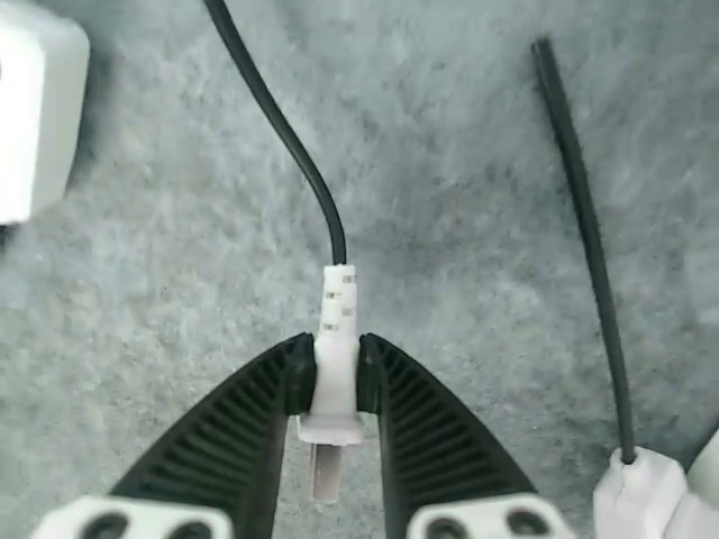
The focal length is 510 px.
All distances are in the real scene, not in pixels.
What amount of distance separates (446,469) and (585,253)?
0.089 metres

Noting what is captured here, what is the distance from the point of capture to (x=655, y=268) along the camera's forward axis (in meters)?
0.150

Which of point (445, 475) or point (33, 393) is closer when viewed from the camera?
point (445, 475)

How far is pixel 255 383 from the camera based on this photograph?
0.106m

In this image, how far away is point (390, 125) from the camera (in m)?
0.135

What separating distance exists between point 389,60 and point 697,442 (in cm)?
16.7

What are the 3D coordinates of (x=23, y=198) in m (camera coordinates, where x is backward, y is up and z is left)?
(-0.126, 0.018, 0.086)

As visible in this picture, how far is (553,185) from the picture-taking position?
0.141 metres

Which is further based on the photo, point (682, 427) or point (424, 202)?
point (682, 427)

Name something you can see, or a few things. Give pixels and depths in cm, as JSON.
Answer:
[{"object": "white two-prong plug", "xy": [338, 297], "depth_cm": 12.7}]

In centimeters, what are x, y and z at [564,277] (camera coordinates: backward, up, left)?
(-15.2, -0.2, -5.9)

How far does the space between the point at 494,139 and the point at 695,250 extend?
0.227 feet

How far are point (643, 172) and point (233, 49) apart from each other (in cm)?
11.1

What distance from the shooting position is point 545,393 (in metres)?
0.171

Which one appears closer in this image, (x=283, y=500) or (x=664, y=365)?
(x=664, y=365)

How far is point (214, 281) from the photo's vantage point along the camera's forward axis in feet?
0.511

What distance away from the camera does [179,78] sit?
0.429 feet

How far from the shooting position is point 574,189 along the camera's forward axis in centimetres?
13.9
